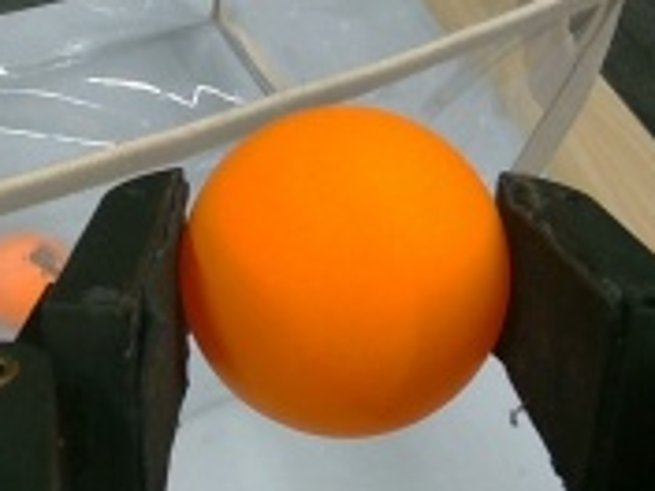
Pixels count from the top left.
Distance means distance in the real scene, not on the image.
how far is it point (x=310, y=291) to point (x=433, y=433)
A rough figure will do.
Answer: It's about 302 mm.
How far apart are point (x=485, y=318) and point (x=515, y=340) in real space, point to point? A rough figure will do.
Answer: Somewhere around 7 mm.
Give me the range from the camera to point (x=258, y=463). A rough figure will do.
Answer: It's about 345 mm away.
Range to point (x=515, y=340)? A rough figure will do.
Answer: Roughly 92 mm.
